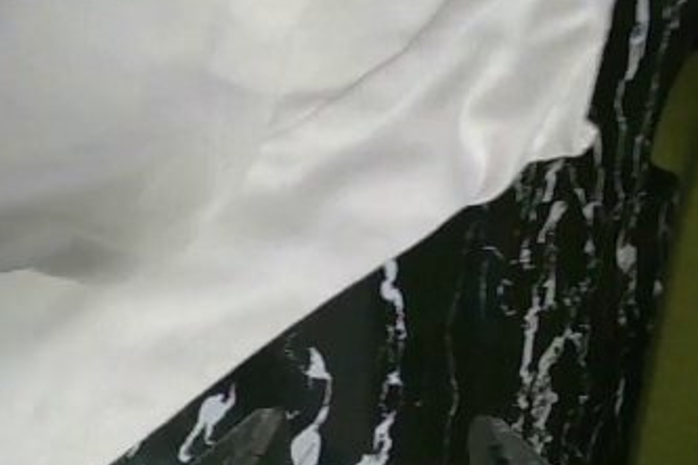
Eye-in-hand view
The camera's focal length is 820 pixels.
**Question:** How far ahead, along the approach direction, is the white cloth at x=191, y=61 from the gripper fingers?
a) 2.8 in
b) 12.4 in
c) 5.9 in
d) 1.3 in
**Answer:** a) 2.8 in

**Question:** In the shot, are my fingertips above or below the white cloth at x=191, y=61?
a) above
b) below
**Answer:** b) below

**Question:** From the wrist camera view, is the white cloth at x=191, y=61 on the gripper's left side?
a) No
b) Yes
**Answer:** b) Yes

